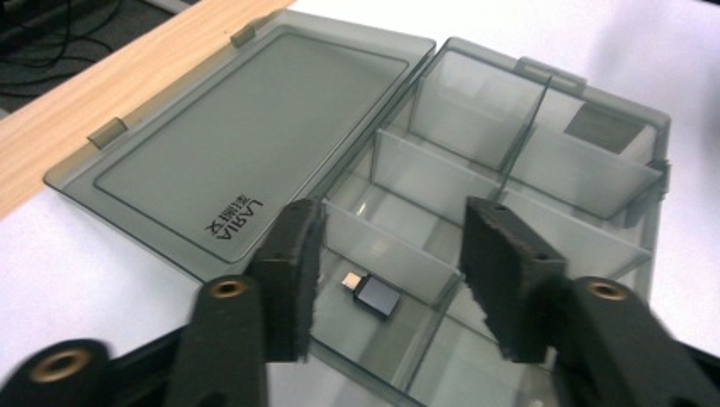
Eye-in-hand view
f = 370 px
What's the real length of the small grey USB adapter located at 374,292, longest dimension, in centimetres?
I'd put the small grey USB adapter located at 374,292 at 2.6 cm.
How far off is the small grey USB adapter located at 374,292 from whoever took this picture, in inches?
Looks like 6.6 in.
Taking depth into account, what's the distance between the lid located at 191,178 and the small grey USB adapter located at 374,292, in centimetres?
11.7 cm
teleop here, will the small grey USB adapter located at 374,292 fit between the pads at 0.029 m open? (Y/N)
Y.
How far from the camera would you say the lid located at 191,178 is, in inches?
The lid located at 191,178 sits about 7.9 in away.
